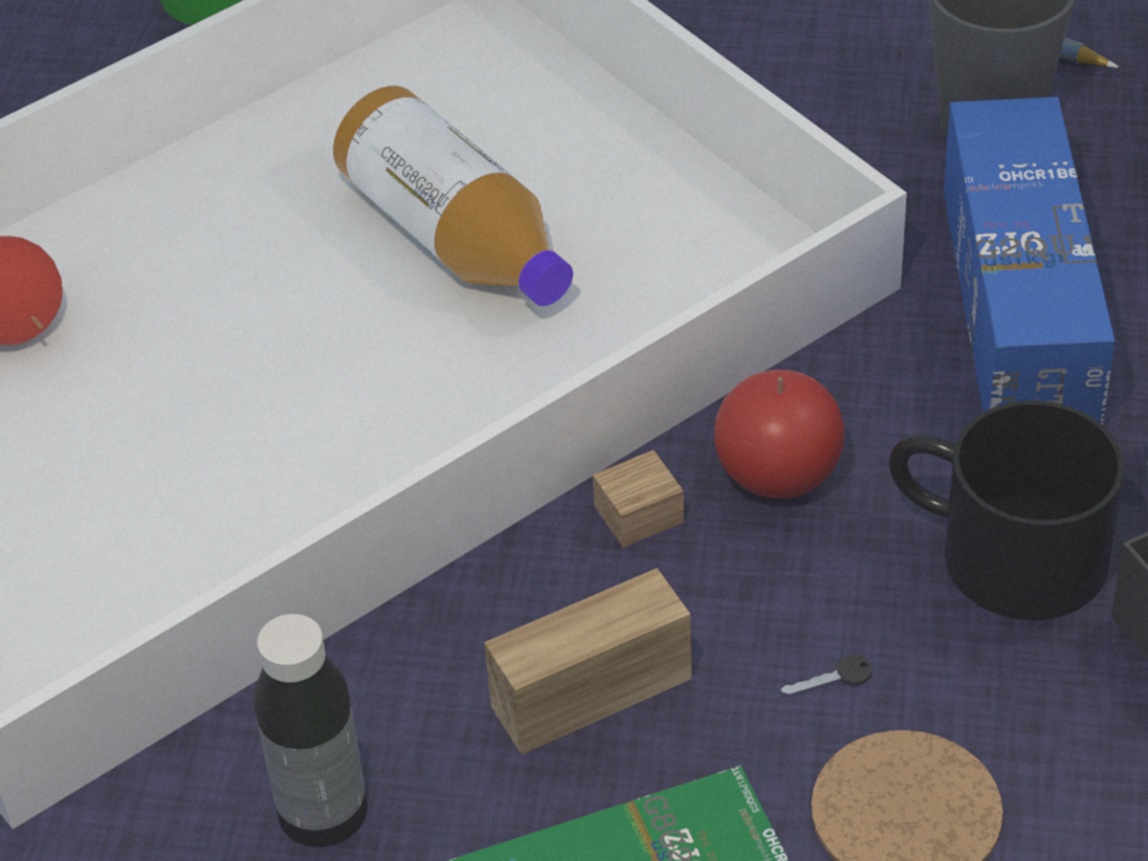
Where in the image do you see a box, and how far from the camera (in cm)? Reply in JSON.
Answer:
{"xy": [1026, 256], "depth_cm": 148.5}

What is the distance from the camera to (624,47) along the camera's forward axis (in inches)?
66.41

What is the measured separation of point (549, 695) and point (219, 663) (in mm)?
173

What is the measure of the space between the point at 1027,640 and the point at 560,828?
27.3cm

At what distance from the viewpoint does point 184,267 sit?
161.0 cm

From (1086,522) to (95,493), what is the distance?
21.34 inches

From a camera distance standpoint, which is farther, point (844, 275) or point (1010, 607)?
point (844, 275)

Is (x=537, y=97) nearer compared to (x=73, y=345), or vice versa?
(x=73, y=345)

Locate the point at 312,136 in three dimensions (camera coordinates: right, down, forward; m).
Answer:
(-0.165, -0.186, 1.688)

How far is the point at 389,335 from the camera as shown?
61.52 inches

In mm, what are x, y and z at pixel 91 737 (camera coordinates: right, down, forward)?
(-241, 153, 1335)

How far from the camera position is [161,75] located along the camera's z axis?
64.99 inches

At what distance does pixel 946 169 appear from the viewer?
1.61m

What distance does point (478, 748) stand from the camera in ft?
4.46

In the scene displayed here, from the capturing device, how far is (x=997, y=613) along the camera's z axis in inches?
55.26

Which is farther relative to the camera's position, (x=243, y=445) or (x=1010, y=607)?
(x=243, y=445)

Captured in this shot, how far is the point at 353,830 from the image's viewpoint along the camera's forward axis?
4.346ft

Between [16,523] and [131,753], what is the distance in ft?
0.58

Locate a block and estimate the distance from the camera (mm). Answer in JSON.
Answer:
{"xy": [638, 498], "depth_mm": 1436}
